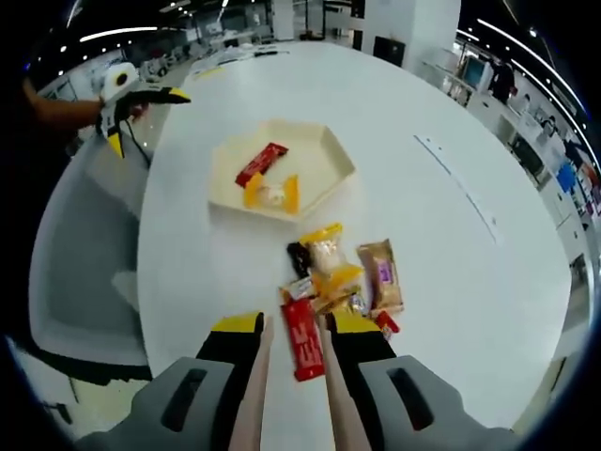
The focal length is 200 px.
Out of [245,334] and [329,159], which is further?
[329,159]

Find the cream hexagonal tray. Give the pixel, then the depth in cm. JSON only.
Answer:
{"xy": [324, 150], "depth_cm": 31.3}

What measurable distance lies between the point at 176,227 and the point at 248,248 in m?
0.122

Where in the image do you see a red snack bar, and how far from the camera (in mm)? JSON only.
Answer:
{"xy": [302, 346], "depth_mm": 170}

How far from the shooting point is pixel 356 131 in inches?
14.25

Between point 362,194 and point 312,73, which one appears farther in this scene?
point 312,73

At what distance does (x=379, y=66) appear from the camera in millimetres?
730

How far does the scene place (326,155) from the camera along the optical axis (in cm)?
30.8

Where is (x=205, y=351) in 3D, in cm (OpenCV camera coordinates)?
(-3.8, 5.2, 6.4)

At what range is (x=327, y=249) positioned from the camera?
0.210 metres

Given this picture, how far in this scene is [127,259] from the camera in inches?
14.64

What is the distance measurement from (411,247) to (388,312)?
3.77 inches

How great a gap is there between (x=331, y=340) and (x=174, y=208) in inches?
11.73

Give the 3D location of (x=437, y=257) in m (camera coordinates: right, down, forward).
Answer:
(0.191, 0.042, 0.222)

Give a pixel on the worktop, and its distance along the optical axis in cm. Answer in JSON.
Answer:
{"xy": [451, 121], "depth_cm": 43.9}

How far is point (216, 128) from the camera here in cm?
38.2

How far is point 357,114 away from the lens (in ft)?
1.317

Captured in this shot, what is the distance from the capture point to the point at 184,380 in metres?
0.045

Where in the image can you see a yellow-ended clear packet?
[270,193]

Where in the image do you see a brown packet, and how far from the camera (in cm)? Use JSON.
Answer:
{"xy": [381, 278], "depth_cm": 19.7}

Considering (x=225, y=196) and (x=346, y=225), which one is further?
(x=225, y=196)

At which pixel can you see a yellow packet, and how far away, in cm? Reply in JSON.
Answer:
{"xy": [327, 258], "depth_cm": 20.7}

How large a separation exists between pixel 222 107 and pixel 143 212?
0.349 m
